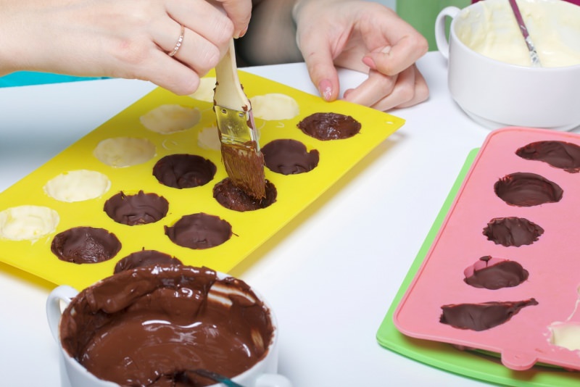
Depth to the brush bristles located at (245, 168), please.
Its depth is about 71.0 centimeters.

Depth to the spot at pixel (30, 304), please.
Its depth is about 64.8 centimeters.

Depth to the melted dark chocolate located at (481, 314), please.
Its depth is about 62.2 centimeters.

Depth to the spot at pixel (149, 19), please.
Its depth is about 68.0 centimeters.

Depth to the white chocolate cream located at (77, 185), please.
Its depth is about 73.2 centimeters.

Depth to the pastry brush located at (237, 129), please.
Its depth is about 69.9 centimeters.

